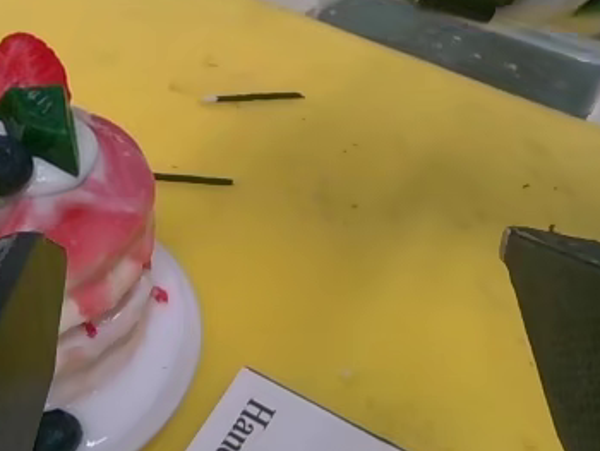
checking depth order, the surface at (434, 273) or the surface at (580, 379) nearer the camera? surface at (580, 379)
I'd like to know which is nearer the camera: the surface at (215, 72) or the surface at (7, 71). surface at (7, 71)
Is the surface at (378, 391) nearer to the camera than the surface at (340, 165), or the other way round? surface at (378, 391)
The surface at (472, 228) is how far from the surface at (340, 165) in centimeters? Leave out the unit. 7.0
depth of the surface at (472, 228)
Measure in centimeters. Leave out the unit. 32.3
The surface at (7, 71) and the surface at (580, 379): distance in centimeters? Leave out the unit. 17.0
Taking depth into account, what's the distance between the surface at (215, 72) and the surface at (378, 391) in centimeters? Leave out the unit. 22.9
